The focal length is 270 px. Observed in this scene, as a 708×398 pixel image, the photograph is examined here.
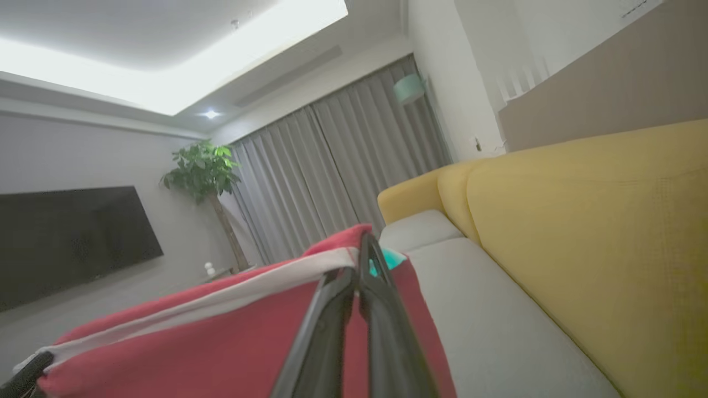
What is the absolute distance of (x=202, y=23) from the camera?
7.135 feet

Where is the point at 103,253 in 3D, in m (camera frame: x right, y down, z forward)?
(-1.916, 0.243, 2.022)

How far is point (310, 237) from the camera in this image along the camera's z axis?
149.91 inches

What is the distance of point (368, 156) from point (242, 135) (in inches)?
69.97

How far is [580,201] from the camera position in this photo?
44.0cm

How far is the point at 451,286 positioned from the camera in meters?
0.87

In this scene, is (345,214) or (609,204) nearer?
(609,204)

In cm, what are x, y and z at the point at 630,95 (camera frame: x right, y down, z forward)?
(60.8, -27.8, 57.1)

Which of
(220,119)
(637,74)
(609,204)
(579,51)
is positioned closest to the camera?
(609,204)

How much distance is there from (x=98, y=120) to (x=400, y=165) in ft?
10.23

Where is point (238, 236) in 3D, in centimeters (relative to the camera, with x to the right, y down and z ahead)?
(-155.0, 20.6, 365.1)

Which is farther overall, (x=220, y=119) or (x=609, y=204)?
(x=220, y=119)

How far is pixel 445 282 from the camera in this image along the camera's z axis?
3.015 feet

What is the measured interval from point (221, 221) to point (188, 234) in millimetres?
486

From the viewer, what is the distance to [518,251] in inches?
32.07

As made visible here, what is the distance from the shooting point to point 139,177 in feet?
8.53

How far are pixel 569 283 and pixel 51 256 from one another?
270.5 centimetres

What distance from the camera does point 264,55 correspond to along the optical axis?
275.2 cm

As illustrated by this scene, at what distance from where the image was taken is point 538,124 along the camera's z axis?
104.5cm

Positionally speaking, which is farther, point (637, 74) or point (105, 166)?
point (105, 166)

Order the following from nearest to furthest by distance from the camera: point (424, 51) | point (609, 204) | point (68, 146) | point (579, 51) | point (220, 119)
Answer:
point (609, 204)
point (579, 51)
point (68, 146)
point (424, 51)
point (220, 119)

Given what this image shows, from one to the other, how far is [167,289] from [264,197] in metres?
1.76

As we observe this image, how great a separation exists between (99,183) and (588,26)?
10.766 ft
